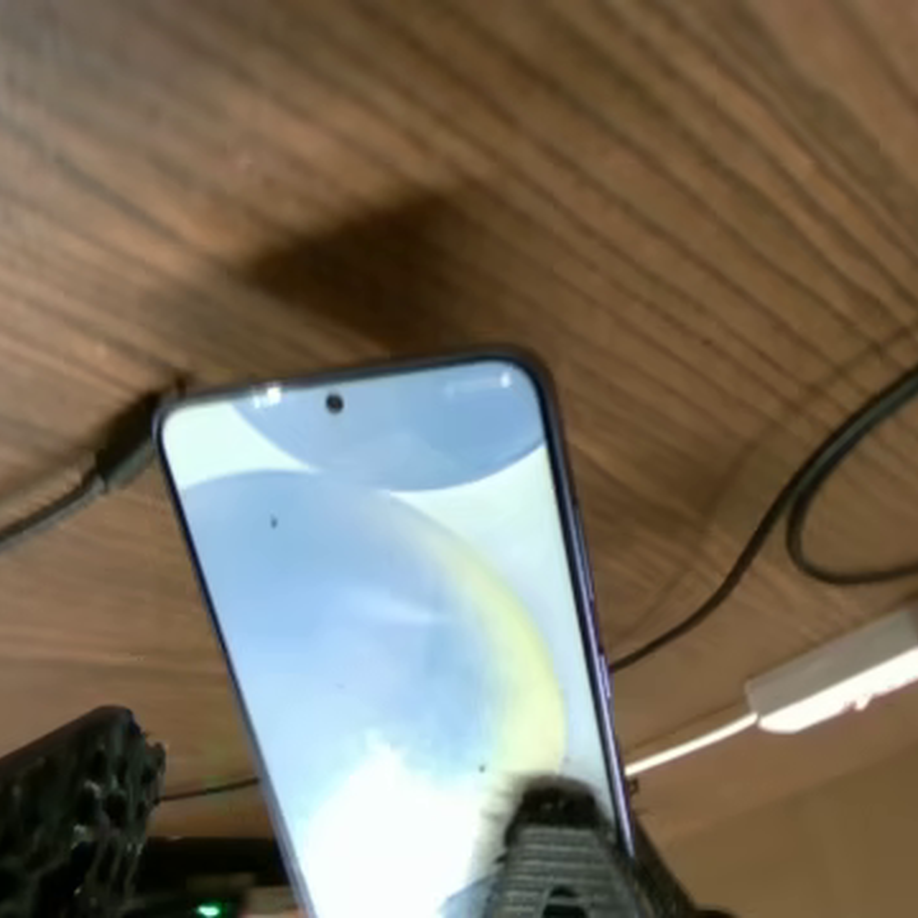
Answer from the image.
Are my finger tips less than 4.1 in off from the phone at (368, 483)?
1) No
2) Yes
2
